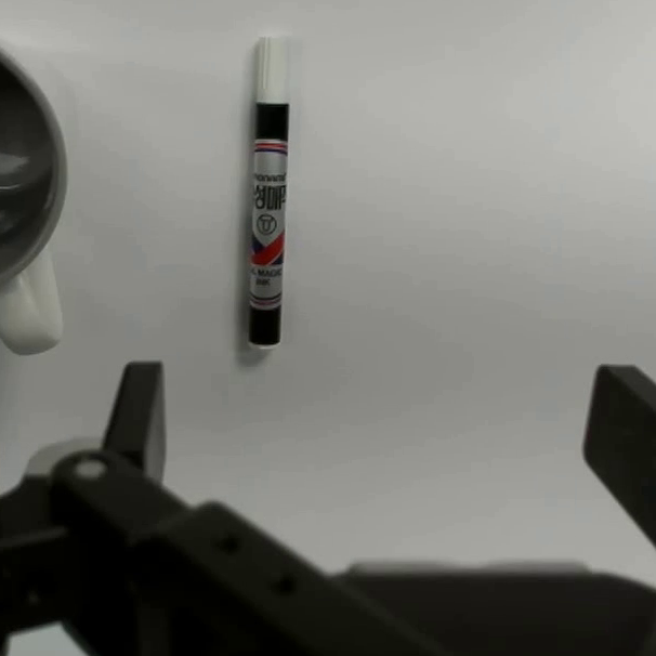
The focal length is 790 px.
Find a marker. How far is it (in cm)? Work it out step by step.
Pixel: (274, 113)
Edge pixels: (264, 347), (274, 37)
Size in the image = sqrt((274 - 264)^2 + (347 - 37)^2) = 310 px
Physical size ≈ 14.3 cm
Distance = focal length * physical size / size in the image = 790 * 14.3 / 310 = 36.4 cm
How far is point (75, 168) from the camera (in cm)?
36.7
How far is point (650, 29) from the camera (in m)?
0.374
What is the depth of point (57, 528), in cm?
11.2
